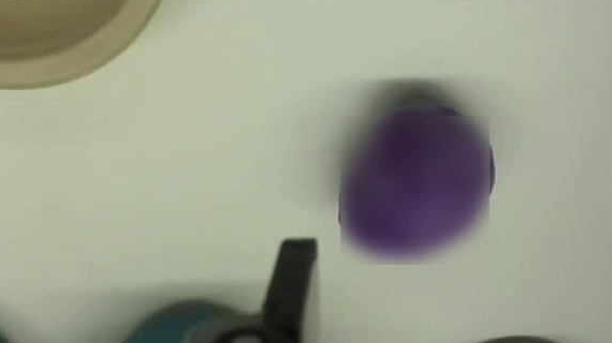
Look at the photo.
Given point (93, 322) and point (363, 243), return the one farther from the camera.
point (93, 322)

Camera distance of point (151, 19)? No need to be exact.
about 40 centimeters

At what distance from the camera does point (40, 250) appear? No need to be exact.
about 45 centimeters

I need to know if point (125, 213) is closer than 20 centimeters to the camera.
no

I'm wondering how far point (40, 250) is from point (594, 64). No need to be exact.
about 32 centimeters

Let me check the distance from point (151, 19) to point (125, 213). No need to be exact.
about 11 centimeters

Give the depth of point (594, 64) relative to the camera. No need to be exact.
about 41 centimeters

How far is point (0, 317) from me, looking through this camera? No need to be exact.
about 46 centimeters

